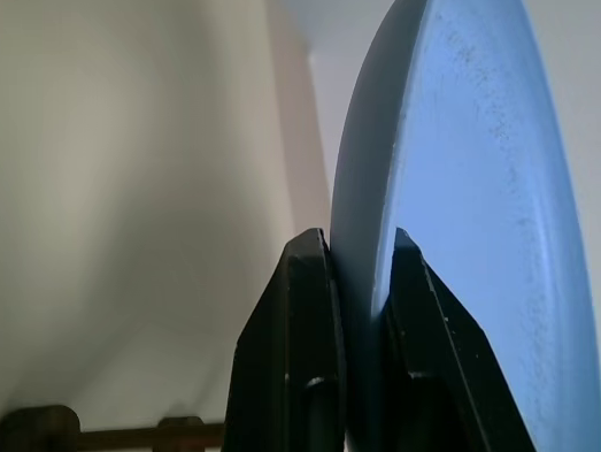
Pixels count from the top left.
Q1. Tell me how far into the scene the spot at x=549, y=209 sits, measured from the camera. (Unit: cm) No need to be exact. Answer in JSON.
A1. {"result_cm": 22}

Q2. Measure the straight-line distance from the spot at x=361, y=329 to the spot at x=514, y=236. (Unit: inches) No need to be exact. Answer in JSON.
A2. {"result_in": 6}

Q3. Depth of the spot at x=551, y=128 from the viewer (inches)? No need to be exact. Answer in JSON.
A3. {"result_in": 8}

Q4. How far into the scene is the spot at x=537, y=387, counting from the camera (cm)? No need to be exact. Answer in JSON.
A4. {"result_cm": 20}

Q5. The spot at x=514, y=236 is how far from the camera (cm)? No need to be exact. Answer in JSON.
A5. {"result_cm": 20}

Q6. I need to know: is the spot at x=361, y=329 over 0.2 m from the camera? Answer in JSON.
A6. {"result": false}

